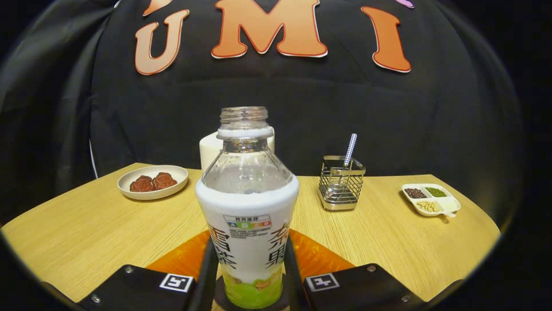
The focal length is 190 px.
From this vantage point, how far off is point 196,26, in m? 0.449 meters.
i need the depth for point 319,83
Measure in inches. 18.6 inches or so.
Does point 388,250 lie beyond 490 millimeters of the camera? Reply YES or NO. NO
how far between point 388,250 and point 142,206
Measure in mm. Around 439 millimeters, point to point.
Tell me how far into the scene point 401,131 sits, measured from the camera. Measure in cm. Approximately 48.5 centimeters.
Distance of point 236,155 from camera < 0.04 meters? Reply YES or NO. NO
